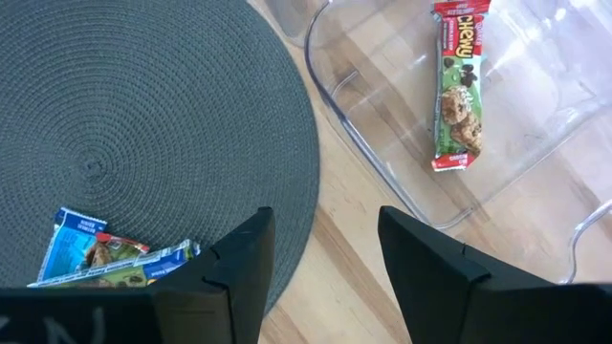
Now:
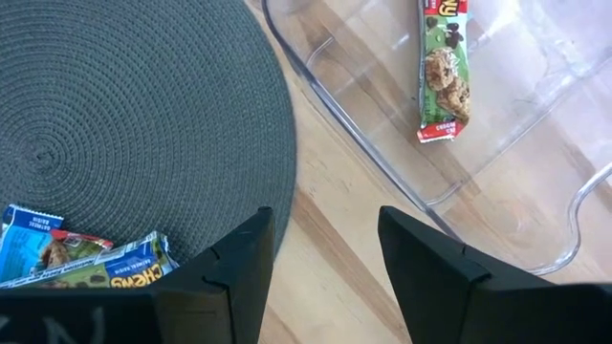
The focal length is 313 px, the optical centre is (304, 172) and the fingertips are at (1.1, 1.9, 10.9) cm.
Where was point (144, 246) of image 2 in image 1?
[178, 252]
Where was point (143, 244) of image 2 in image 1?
[177, 250]
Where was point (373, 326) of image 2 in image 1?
[382, 338]
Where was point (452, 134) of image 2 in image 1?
[464, 164]
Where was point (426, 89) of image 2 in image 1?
[442, 123]
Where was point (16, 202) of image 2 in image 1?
[67, 205]
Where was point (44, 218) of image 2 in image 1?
[90, 221]
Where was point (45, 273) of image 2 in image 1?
[90, 271]
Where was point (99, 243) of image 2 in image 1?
[138, 247]
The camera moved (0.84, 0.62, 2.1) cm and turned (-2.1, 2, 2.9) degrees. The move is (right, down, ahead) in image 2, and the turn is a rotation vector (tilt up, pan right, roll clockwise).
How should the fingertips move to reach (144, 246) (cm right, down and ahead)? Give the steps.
In image 1: (178, 252)
Lens distortion: small
Without the rotation = (178, 252) rotated by (2.1, -2, -2.9) degrees = (170, 248)
Disparity in x = 170 - 144 = 26 px
Pixels from centre = 170 - 304 = -134 px
Depth = (focal length · move right - pixels from centre · move ahead) / disparity = (313 · 0.84 - (-134) · 2.1) / 26 = (262.92 - (-281.4)) / 26 = 544.32 / 26 = 20.9 cm
Right of the camera = (x - centre x) · depth / focal length = (144 - 304) · 20.9 / 313 = -10.7 cm
Down from the camera = (y - centre y) · depth / focal length = (246 - 172) · 20.9 / 313 = 4.9 cm
From the fingertips = (right, down, depth) - fingertips = (-10.7, 4.9, 20.9) - (1.1, 1.9, 10.9) = (-11.8, 3.0, 10.0) cm
If I closed now, would that point be between the fingertips? no
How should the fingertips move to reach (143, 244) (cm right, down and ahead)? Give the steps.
In image 1: (177, 250)
Lens distortion: small
Without the rotation = (177, 250) rotated by (2.1, -2, -2.9) degrees = (169, 246)
Disparity in x = 169 - 143 = 26 px
Pixels from centre = 169 - 304 = -135 px
Depth = (focal length · move right - pixels from centre · move ahead) / disparity = (313 · 0.84 - (-135) · 2.1) / 26 = (262.92 - (-283.5)) / 26 = 546.42 / 26 = 21.0 cm
Right of the camera = (x - centre x) · depth / focal length = (143 - 304) · 21.0 / 313 = -10.8 cm
Down from the camera = (y - centre y) · depth / focal length = (244 - 172) · 21.0 / 313 = 4.8 cm
From the fingertips = (right, down, depth) - fingertips = (-10.8, 4.8, 21.0) - (1.1, 1.9, 10.9) = (-11.9, 2.9, 10.1) cm
If I closed now, would that point be between the fingertips? no
